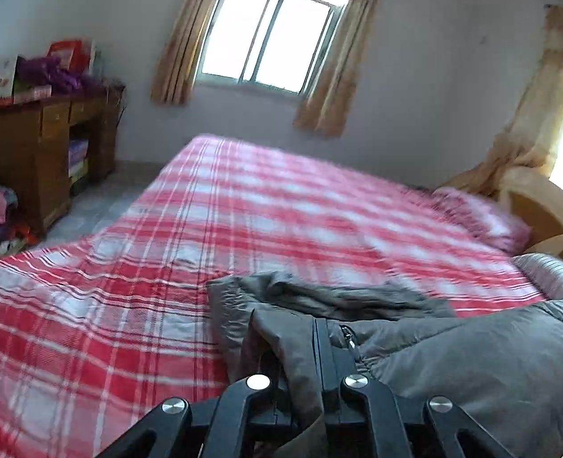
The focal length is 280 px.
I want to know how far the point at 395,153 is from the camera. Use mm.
Depth: 2280 millimeters.
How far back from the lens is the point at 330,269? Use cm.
Roughly 53.3 centimeters.
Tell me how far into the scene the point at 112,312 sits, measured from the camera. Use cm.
About 30.9 centimeters.
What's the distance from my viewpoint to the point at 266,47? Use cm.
It's 186.9 centimeters away.
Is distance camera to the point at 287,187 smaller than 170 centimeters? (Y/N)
Y
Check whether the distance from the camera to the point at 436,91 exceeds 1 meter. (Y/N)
Y
